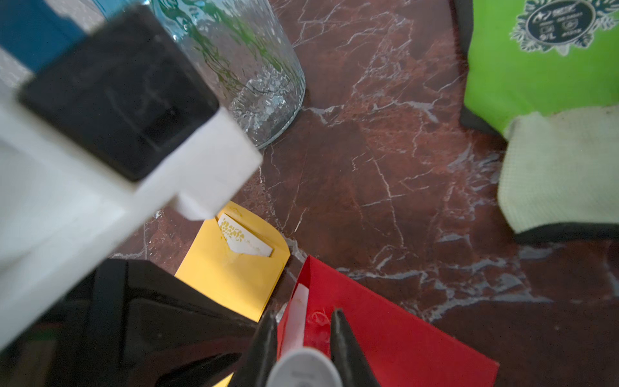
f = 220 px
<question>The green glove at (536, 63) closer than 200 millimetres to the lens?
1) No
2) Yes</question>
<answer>2) Yes</answer>
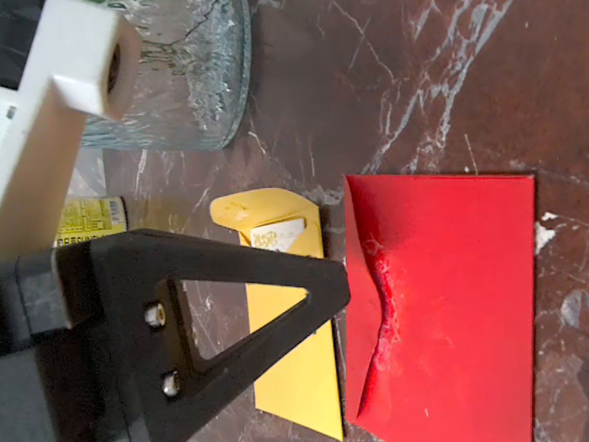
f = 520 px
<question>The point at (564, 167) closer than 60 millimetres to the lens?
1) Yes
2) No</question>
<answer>2) No</answer>
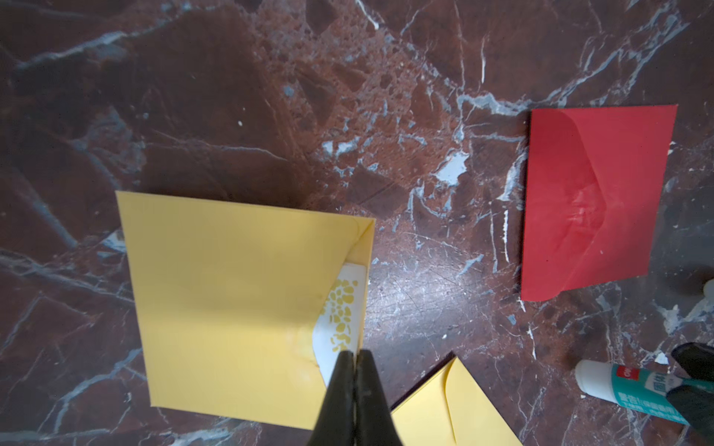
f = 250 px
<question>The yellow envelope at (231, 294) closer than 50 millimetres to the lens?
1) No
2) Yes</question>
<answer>1) No</answer>
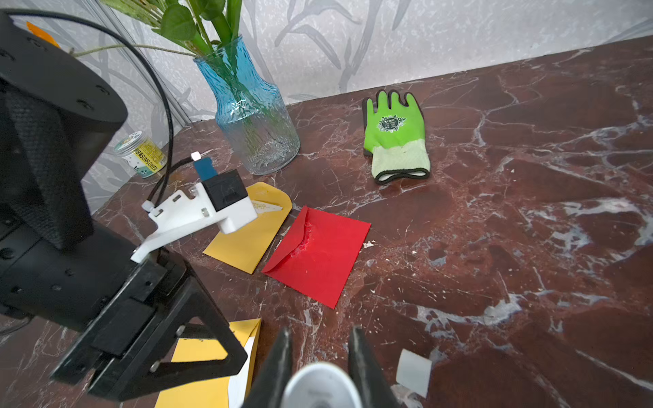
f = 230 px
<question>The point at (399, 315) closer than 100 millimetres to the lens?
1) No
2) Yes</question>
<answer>1) No</answer>
